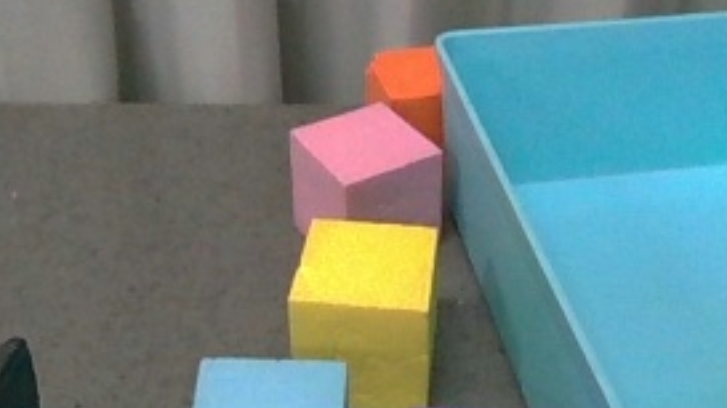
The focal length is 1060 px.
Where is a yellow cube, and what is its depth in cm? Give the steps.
Location: (366, 305)
Opposite edges: (288, 312), (431, 321)
Apparent span = √((431 − 288)² + (321 − 312)²) = 143 px
True span ≈ 5.9 cm
Distance from the camera = focal length × true span ÷ apparent span = 1060 × 5.9 ÷ 143 = 43.7 cm
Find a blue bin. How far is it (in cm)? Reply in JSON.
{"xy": [725, 217], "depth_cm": 58.3}
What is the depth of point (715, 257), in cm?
55.2
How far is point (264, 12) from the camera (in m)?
0.685
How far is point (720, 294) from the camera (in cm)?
52.6
